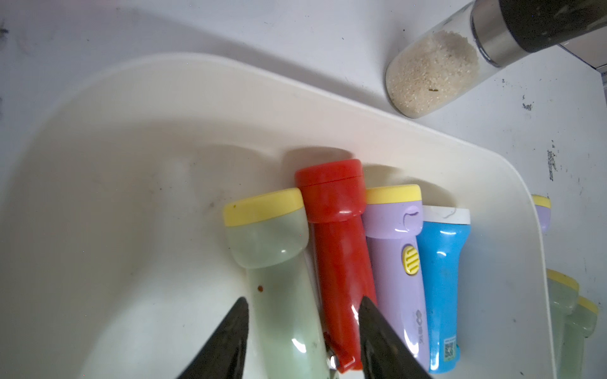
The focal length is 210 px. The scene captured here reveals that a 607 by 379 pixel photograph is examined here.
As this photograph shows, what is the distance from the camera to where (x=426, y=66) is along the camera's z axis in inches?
6.81

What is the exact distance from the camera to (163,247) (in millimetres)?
123

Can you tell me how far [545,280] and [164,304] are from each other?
0.235 m

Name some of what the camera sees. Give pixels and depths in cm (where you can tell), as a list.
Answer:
- pale green flashlight (266, 243): 11.2 cm
- tray (131, 213)

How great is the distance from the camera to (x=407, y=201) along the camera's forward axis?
0.139 meters

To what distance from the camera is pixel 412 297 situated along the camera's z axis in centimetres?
13.9

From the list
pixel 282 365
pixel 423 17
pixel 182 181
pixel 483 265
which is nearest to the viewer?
pixel 282 365

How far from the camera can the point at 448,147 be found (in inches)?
4.98

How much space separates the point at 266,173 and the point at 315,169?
41 mm

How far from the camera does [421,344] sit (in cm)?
13.9

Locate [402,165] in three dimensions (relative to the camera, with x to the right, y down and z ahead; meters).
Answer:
(0.072, -0.014, 0.153)

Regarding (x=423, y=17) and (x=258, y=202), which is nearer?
(x=258, y=202)

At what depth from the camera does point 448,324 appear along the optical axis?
0.517 ft

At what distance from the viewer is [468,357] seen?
16.6 cm

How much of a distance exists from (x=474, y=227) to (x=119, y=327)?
0.245m

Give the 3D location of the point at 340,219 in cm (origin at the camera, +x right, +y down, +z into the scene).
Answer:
(2.3, 1.9, 12.7)

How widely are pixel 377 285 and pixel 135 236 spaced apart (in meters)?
0.151

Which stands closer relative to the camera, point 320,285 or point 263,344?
point 263,344
